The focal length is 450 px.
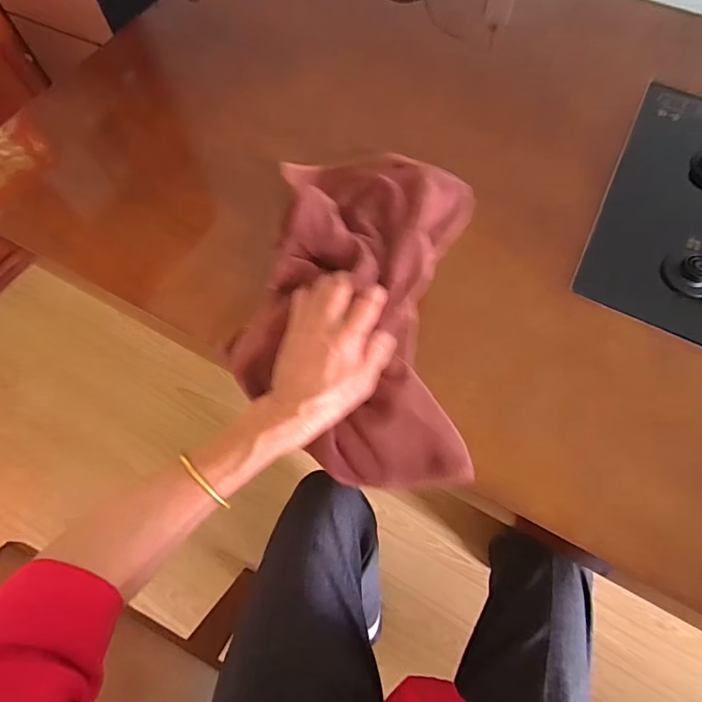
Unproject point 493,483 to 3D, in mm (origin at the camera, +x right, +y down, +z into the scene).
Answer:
(125, 114, 401)

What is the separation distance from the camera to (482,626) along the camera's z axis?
0.584 m

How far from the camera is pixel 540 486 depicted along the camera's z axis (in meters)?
0.395

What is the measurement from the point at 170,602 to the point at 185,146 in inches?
35.94

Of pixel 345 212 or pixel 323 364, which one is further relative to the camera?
pixel 345 212

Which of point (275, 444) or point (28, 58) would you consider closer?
point (275, 444)

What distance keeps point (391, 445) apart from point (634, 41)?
817 mm

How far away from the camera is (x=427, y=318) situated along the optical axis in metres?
0.464

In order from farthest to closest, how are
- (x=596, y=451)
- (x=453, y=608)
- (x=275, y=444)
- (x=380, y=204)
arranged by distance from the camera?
(x=453, y=608)
(x=380, y=204)
(x=596, y=451)
(x=275, y=444)

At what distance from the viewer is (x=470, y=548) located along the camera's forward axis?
99.5 cm

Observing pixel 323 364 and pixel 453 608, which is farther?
pixel 453 608

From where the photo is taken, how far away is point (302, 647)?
0.520m

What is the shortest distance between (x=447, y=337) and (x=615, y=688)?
0.987m

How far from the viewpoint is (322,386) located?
0.372 m

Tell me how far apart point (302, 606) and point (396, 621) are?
20.22 inches

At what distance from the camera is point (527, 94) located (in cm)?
52.8

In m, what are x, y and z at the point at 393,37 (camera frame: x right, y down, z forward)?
(0.061, -0.449, 0.619)

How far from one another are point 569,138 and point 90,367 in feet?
4.019

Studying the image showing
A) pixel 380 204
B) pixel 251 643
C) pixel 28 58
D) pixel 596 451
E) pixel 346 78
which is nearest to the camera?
pixel 596 451

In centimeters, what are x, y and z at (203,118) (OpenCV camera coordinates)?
(-18.5, -29.3, 55.6)

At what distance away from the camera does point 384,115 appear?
560mm

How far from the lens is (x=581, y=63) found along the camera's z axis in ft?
2.484

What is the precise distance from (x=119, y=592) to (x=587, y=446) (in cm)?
37.7
